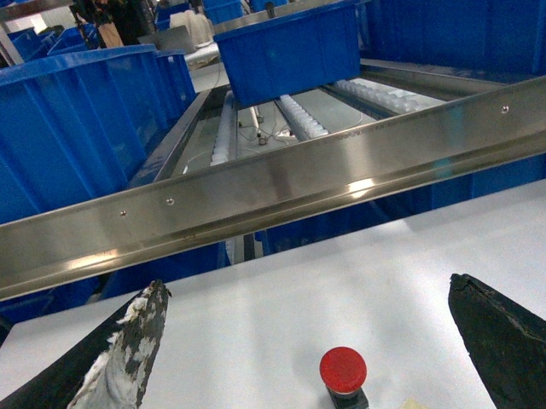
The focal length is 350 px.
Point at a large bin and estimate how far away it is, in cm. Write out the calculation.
Position in the image: (281, 66)
Edge pixels: (225, 67), (357, 30)
Span in the image = sqrt((357 - 225)^2 + (67 - 30)^2) = 137 px
Real span: about 32.3 cm
Depth = focal length * real span / span in the image = 350 * 32.3 / 137 = 82.5 cm
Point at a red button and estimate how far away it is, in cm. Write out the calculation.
Position in the image: (344, 371)
Edge pixels: (320, 370), (366, 370)
Span in the image = 366 - 320 = 46 px
Real span: about 3.7 cm
Depth = focal length * real span / span in the image = 350 * 3.7 / 46 = 28.2 cm
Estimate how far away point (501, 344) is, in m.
0.082
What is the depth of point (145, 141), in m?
0.539
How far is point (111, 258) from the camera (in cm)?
42.9
